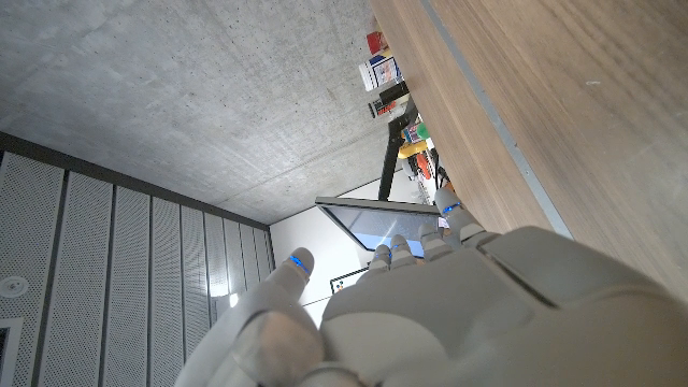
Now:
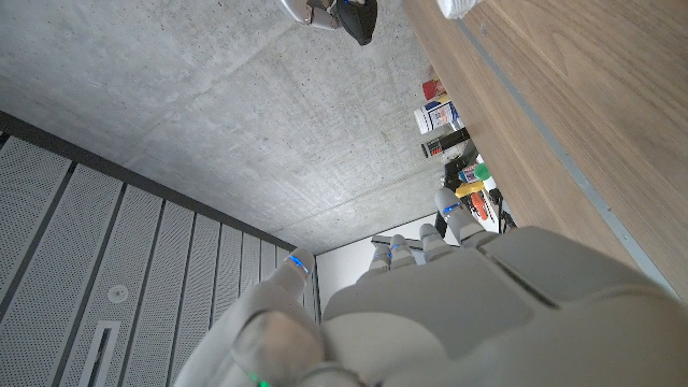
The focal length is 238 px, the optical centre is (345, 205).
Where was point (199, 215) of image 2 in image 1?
[120, 188]
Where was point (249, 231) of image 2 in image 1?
[189, 204]
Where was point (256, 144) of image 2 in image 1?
[181, 101]
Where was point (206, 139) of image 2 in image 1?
[112, 92]
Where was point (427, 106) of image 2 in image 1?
[371, 61]
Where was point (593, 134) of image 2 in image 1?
[504, 63]
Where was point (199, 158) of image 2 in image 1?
[107, 118]
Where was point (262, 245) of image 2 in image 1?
[206, 218]
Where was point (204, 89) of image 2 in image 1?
[96, 24]
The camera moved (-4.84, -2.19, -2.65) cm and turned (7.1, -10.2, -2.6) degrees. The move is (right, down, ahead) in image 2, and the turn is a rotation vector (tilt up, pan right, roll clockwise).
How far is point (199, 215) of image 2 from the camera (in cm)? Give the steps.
Match in image 1: (120, 188)
Lens distortion: small
Without the rotation = (120, 188) rotated by (-7.1, 10.2, 2.6) degrees = (190, 210)
Shift in x = 190 - 199 = -9 px, too small to triangulate
Estimated depth ≈ 163.1 cm
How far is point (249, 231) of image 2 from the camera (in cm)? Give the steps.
Match in image 1: (189, 204)
Lens distortion: small
Without the rotation = (189, 204) rotated by (-7.1, 10.2, 2.6) degrees = (243, 227)
Shift in x = 243 - 249 = -6 px, too small to triangulate
Estimated depth ≈ 201.9 cm
